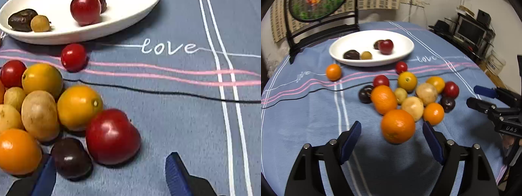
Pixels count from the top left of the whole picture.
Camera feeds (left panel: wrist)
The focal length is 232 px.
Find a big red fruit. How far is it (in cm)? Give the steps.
Location: (112, 136)
Edge pixels: (94, 117), (128, 161)
Apparent size = √((128 − 94)² + (161 − 117)²) = 56 px
Physical size ≈ 3.9 cm
Depth = focal length × physical size / apparent size = 232 × 3.9 / 56 = 16.2 cm
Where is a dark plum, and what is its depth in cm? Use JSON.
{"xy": [72, 158], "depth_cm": 15.4}
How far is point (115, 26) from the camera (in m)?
0.255
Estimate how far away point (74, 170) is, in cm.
15.2
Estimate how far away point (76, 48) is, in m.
0.246
